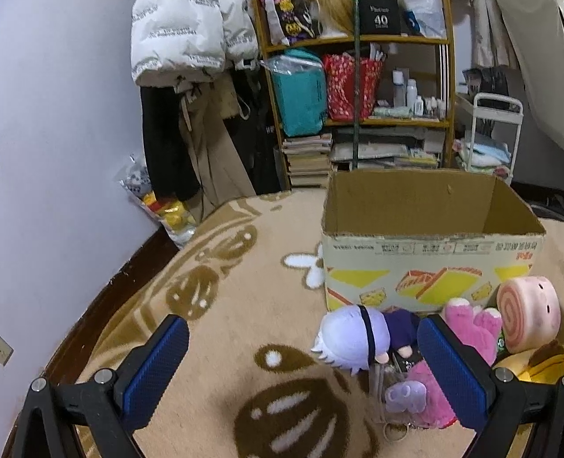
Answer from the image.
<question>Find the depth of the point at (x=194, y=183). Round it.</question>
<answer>approximately 104 cm</answer>
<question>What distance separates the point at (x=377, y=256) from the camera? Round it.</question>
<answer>approximately 23 cm</answer>
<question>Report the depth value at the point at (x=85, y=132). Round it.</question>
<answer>approximately 80 cm</answer>
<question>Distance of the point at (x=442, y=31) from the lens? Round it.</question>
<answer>approximately 63 cm</answer>
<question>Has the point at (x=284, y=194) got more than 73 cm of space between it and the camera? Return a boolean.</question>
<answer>false</answer>
